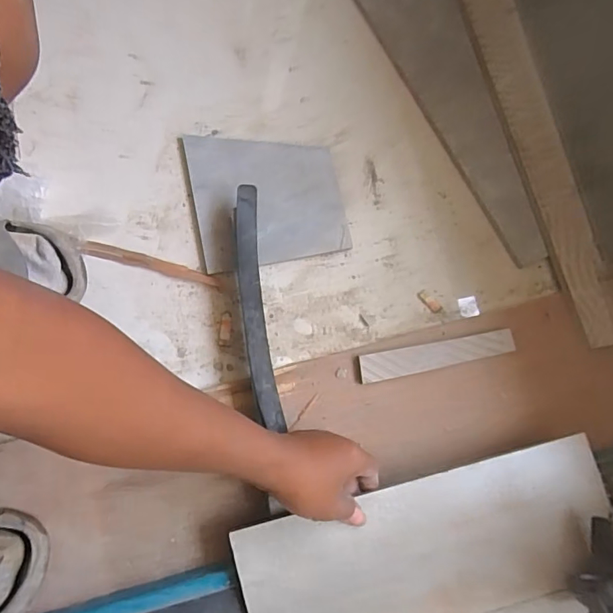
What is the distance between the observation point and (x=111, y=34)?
0.536 metres

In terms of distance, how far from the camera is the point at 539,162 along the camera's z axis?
0.578 metres

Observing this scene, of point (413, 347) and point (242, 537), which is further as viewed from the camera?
point (413, 347)

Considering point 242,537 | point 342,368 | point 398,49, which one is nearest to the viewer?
point 242,537

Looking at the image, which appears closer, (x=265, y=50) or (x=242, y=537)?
(x=242, y=537)

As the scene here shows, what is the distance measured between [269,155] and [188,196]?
0.326 feet

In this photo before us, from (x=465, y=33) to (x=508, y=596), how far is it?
22.64 inches

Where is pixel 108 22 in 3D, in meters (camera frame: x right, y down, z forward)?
(-0.237, -0.341, 0.541)

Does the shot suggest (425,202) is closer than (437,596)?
No

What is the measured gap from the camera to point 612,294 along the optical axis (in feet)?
1.888

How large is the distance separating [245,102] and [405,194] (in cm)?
20.9

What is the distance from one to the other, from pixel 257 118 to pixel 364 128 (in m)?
0.121

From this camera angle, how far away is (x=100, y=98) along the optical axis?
0.517 m

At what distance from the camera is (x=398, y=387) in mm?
517

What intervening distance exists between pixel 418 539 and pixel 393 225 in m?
0.311

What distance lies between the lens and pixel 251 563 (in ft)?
1.426

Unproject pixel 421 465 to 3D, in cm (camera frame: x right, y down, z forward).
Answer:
(11.0, 15.8, 52.0)

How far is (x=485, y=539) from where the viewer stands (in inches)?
18.79

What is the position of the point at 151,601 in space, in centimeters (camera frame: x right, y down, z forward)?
(-14.0, 26.2, 42.9)

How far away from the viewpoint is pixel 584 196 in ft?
1.911

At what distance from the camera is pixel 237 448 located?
339mm

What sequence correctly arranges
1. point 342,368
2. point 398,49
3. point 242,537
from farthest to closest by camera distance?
point 398,49 > point 342,368 > point 242,537

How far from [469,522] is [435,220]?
0.302 metres
